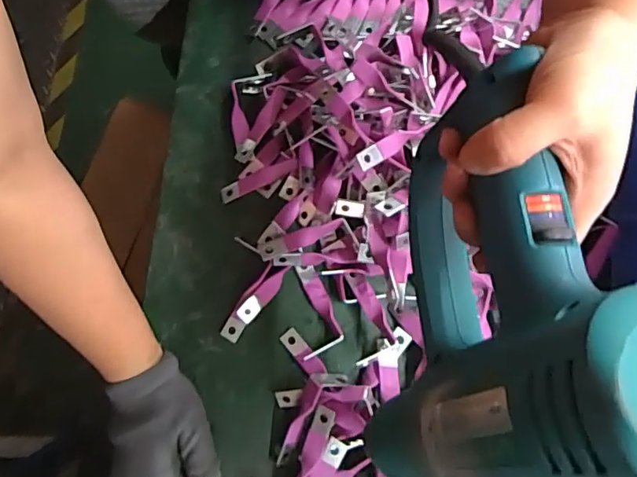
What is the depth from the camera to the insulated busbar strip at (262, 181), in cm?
49.2
